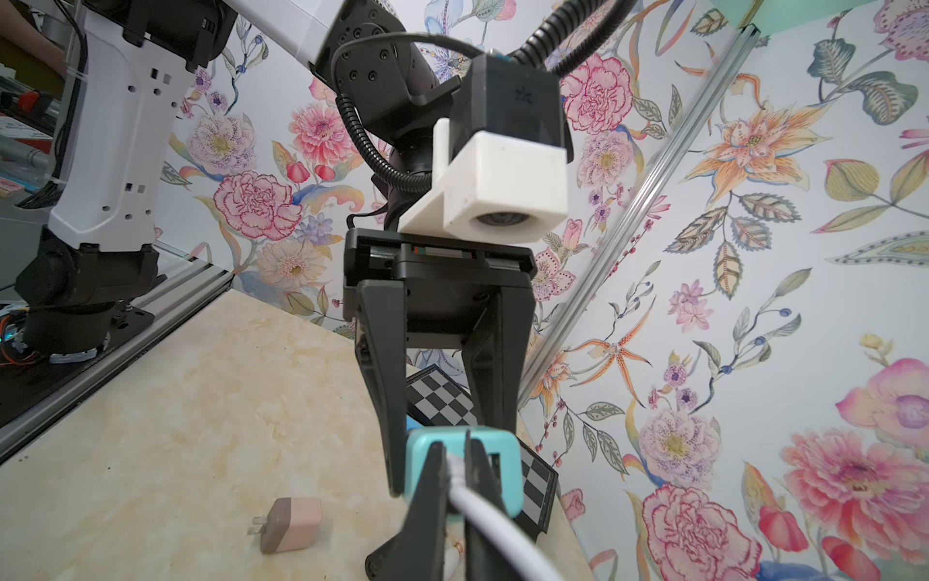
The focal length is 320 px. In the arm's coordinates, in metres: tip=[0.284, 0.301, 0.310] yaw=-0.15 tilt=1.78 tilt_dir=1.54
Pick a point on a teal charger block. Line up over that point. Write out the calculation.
Teal charger block: at (501, 442)
Spot straight below the gripper: (456, 464)
Error right in the picture ≈ 0.019 m
Error up in the picture ≈ 0.020 m
Picture right, in the arm's axes = (cos(yaw), sin(yaw)) = (cos(-0.15), sin(-0.15)) = (0.989, -0.149)
Picture up, in the arm's axes = (-sin(yaw), cos(yaw)) = (0.149, 0.989)
Move = error right · picture right + error up · picture up = 0.019 · (0.989, -0.149) + 0.020 · (0.149, 0.989) = (0.022, 0.017) m
Target = tip + move = (0.284, 0.301) + (0.022, 0.017) = (0.306, 0.318) m
Distance to move = √(0.022² + 0.017²) = 0.028 m
Lined up already (within 0.02 m)? 0.028 ≥ 0.02, so no
